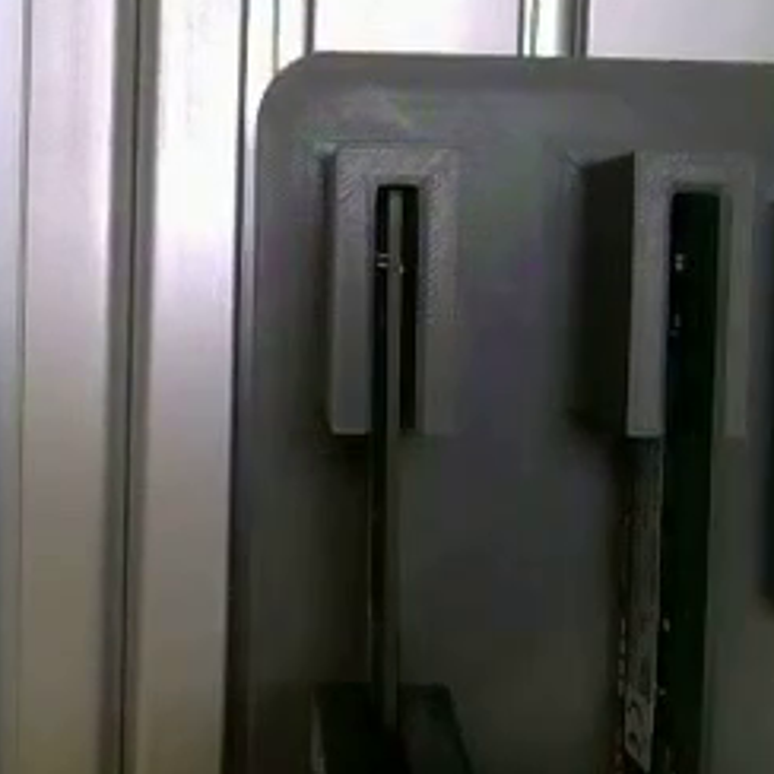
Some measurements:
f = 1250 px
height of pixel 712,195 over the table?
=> It's 34 millimeters up.
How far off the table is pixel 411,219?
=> Its height is 29 millimeters.
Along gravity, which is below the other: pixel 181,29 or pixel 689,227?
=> It's pixel 181,29.
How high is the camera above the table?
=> It's 180 millimeters up.
